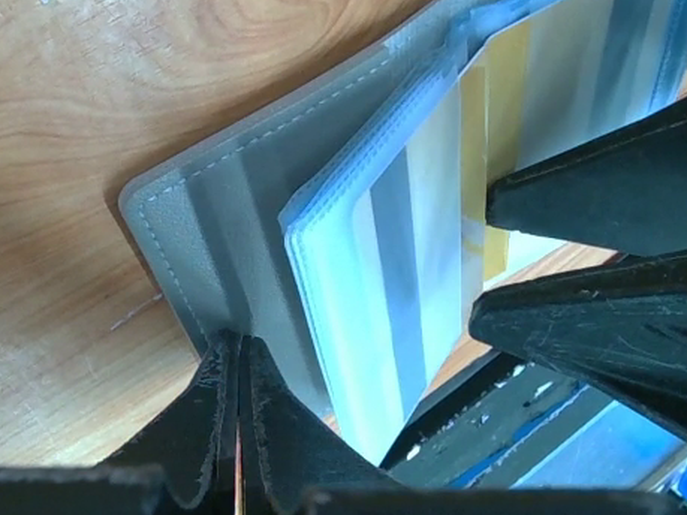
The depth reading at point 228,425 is 9.2 centimetres.
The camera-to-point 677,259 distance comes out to 13.1 centimetres.
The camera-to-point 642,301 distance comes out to 13.1 centimetres.
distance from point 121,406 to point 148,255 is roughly 4.3 centimetres
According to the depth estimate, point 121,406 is 14.1 centimetres from the camera.
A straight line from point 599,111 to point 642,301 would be 6.8 centimetres long.
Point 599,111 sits 18.0 centimetres from the camera.
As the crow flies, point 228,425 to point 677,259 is 9.1 centimetres.
